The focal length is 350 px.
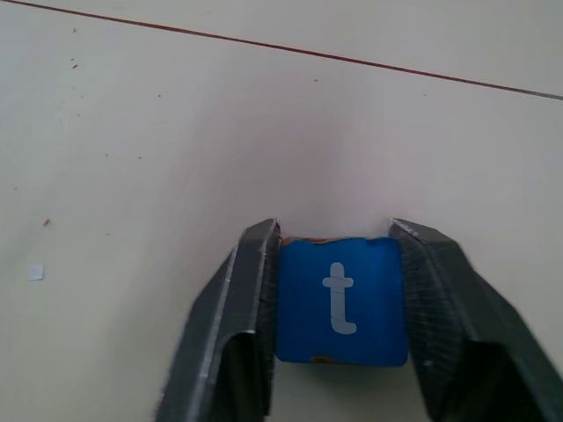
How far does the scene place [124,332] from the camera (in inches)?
3.76

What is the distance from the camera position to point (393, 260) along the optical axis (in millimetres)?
94

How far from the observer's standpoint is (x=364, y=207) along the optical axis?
4.40 inches

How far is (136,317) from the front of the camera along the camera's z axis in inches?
3.83

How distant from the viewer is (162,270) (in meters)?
0.103

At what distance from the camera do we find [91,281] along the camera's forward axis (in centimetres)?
10.2

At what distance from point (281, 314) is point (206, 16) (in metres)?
0.131

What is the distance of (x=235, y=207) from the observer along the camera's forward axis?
0.112 m

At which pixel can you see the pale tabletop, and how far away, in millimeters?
(133,158), 121 millimeters

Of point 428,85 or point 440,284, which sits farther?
point 428,85

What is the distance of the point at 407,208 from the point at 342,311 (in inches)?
1.70

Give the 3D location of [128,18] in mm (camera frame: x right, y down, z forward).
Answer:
(-66, -85, 152)

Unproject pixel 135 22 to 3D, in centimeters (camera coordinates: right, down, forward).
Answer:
(-6.3, -8.3, 15.1)

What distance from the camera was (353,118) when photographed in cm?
12.8

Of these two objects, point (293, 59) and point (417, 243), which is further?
point (293, 59)

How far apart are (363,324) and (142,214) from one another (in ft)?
0.246

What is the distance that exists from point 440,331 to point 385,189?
5.8 centimetres
